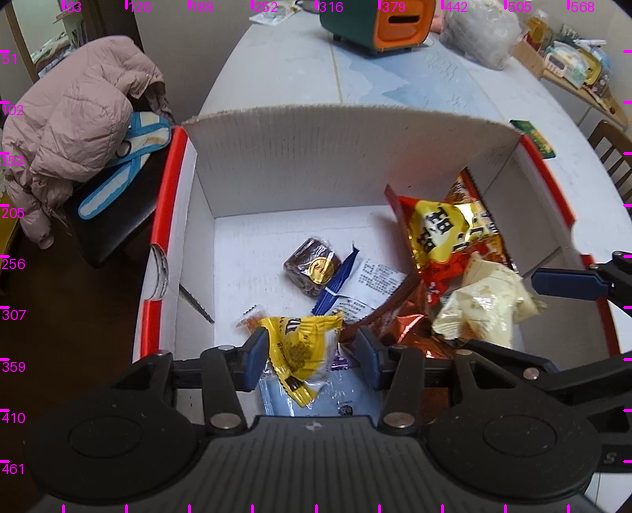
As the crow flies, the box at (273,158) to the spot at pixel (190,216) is 7.3 cm.
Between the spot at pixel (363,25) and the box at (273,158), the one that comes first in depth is the box at (273,158).
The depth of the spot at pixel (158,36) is 70.6 cm.
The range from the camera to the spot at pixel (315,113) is 17.9 cm.
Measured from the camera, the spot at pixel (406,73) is 41.2 cm away.
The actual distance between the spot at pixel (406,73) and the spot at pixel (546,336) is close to 44.8 cm.
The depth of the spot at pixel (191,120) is 16.6 cm.
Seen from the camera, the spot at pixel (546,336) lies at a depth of 18.6 cm.
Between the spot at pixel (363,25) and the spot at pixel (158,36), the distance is 82.7 cm.
